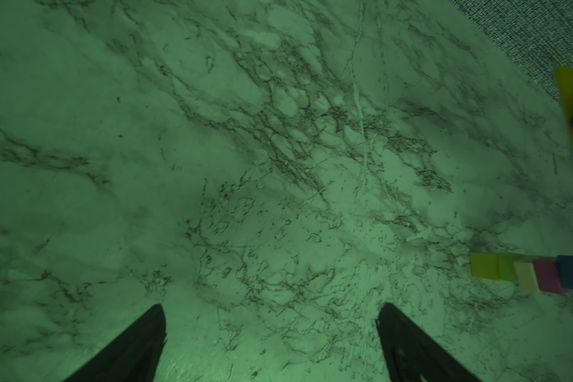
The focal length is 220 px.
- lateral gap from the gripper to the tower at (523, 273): right 27.8 cm
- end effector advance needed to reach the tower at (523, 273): 11.0 cm
